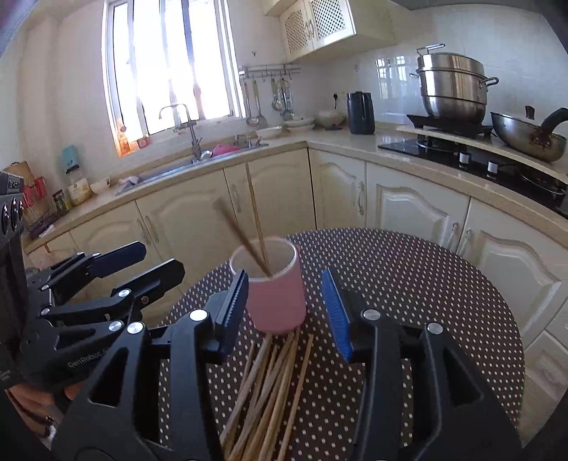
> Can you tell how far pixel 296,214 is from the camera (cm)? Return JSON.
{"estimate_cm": 117.7}
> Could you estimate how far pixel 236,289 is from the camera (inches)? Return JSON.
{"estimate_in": 3.9}
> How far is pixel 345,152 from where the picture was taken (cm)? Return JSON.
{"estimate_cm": 80.3}
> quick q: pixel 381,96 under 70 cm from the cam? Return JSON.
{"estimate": false}
